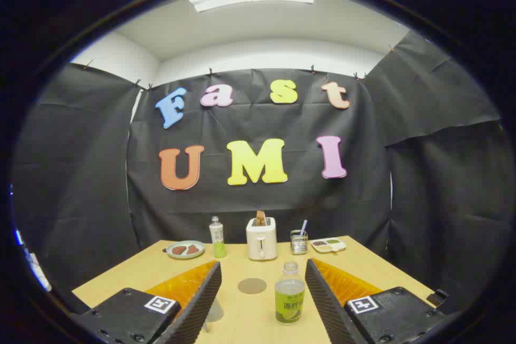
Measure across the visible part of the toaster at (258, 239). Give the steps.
Physical span: about 12.0 cm
Opposite edges: (247, 240), (276, 238)
Span in pixels = sqrt((276 - 247)^2 + (240 - 238)^2) = 29 px
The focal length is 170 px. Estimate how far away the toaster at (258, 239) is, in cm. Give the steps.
Depth = focal length * physical span / span in pixels = 170 * 12.0 / 29 = 70.3 cm
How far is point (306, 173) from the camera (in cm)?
96.8
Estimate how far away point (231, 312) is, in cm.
33.7
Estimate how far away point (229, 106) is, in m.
0.982
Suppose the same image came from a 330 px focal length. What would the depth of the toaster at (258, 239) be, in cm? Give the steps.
Depth = focal length * physical span / span in pixels = 330 * 12.0 / 29 = 136.6 cm
